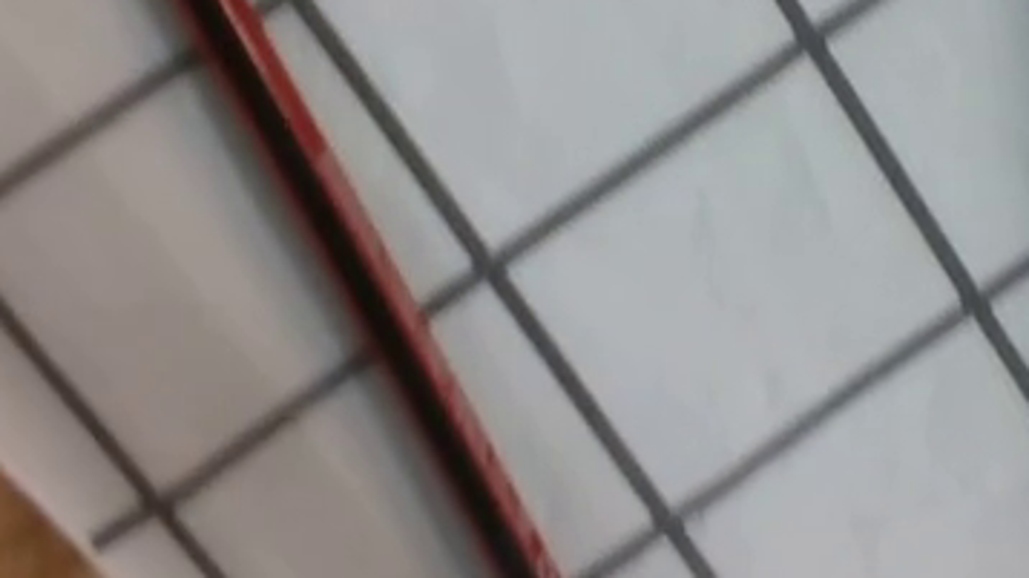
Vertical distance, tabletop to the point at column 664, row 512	0.000 m
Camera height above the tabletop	0.206 m
